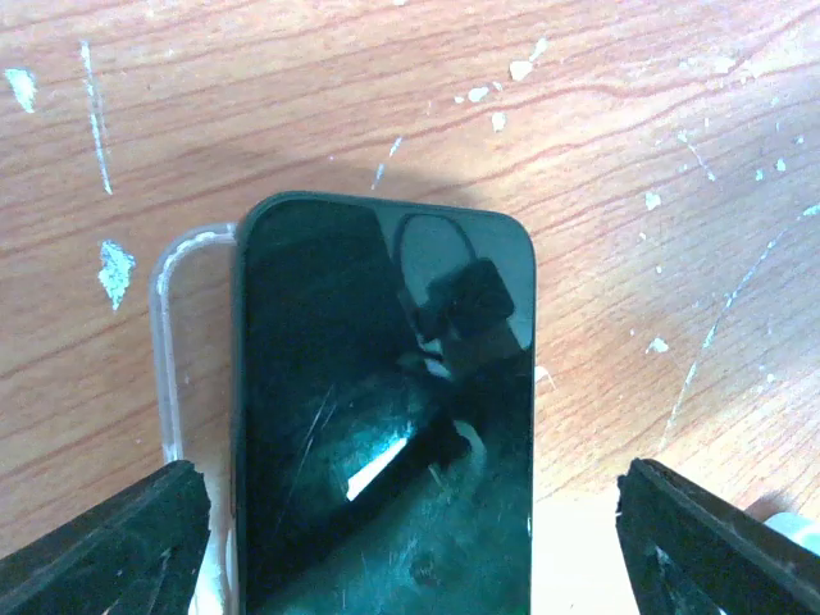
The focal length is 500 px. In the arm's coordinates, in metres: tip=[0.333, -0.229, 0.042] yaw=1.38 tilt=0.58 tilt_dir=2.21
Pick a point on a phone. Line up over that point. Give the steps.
Phone: at (383, 411)
Spot straight below the gripper: (395, 477)
Error right in the image ≈ -0.003 m
Error up in the image ≈ 0.014 m
Image right, in the arm's axes = (cos(yaw), sin(yaw)) = (cos(1.38), sin(1.38)) = (0.190, 0.982)
Image up, in the arm's axes = (-sin(yaw), cos(yaw)) = (-0.982, 0.190)
Move = error right × image right + error up × image up = -0.003 × (0.190, 0.982) + 0.014 × (-0.982, 0.190) = (-0.014, 0.000) m
Goal = tip + move = (0.333, -0.229) + (-0.014, 0.000) = (0.319, -0.229) m
Distance to move = √((-0.014)² + 0.000²) = 0.014 m
Lined up before moving (within 0.02 m)? 0.014 < 0.02, so yes
